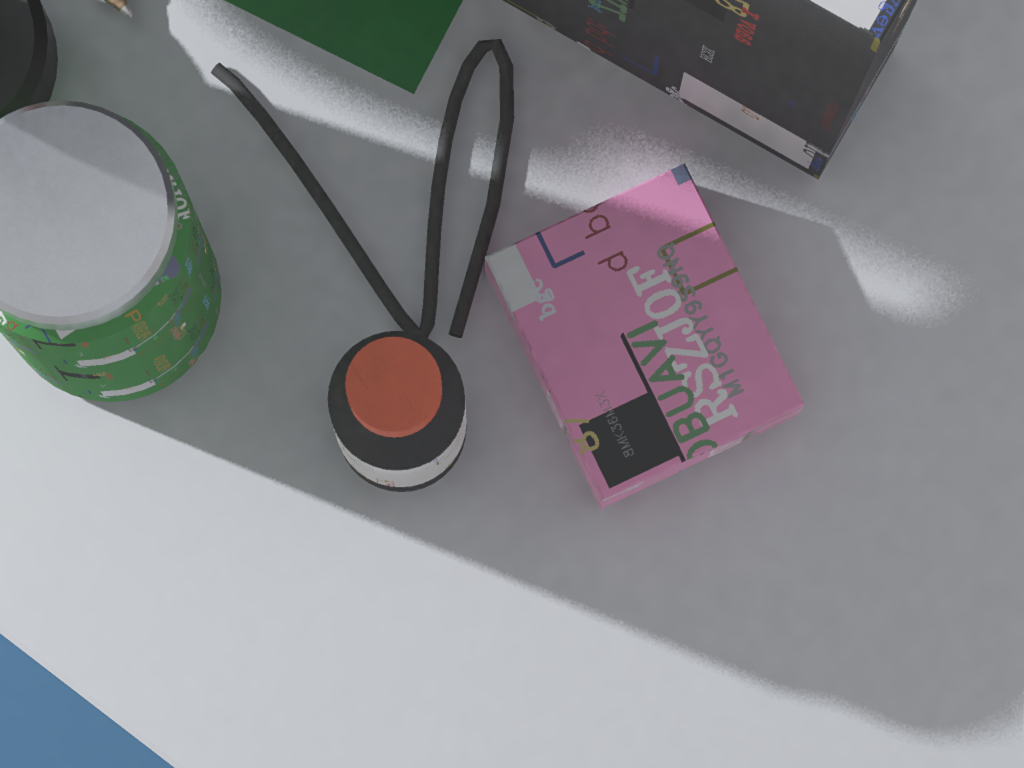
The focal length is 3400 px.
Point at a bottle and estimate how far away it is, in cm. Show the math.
Location: (398, 410)
Edges: (329, 411), (465, 411)
Span in the image = 465 - 329 = 136 px
Real span: about 4.3 cm
Distance from the camera = focal length * real span / span in the image = 3400 * 4.3 / 136 = 107.5 cm
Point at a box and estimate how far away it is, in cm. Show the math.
Location: (643, 335)
Edges: (583, 211), (703, 459)
Span in the image = sqrt((703 - 583)^2 + (459 - 211)^2) = 276 px
Real span: about 9.3 cm
Distance from the camera = focal length * real span / span in the image = 3400 * 9.3 / 276 = 114.6 cm
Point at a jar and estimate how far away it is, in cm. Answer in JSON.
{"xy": [100, 254], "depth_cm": 101.8}
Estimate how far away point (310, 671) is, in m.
1.15
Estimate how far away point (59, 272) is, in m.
1.02
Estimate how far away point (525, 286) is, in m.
1.14
